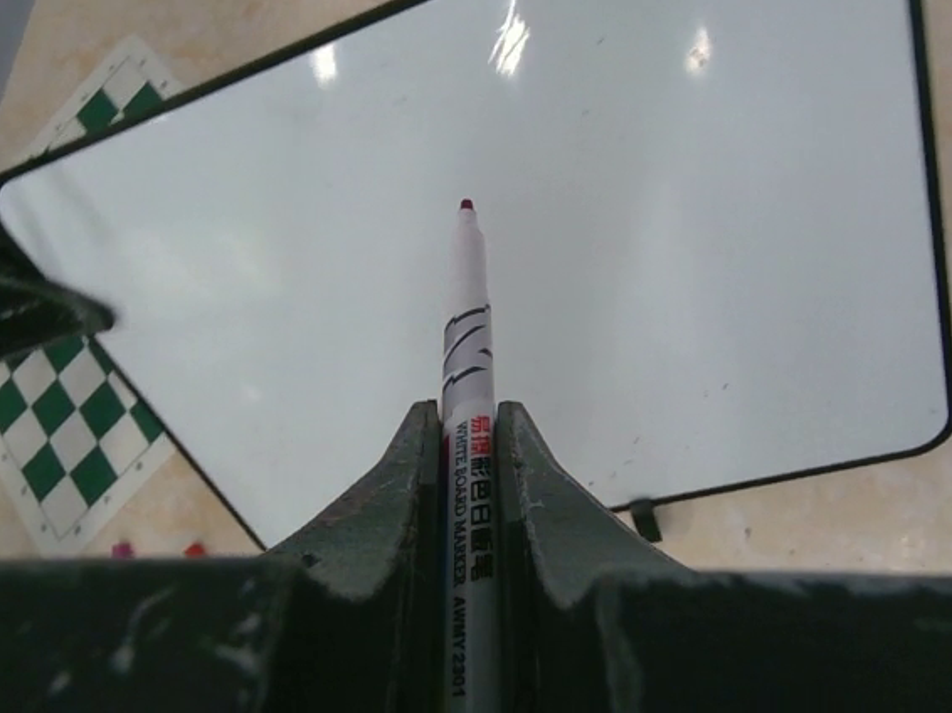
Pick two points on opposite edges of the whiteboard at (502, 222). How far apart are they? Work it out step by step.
Actual size ≈ 41.3 cm
Edge pixels: (54, 279), (931, 169)
Apparent size = √((931 − 54)² + (279 − 169)²) = 884 px
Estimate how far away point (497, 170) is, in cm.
31.0
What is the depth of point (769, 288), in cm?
33.0
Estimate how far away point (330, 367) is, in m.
0.381
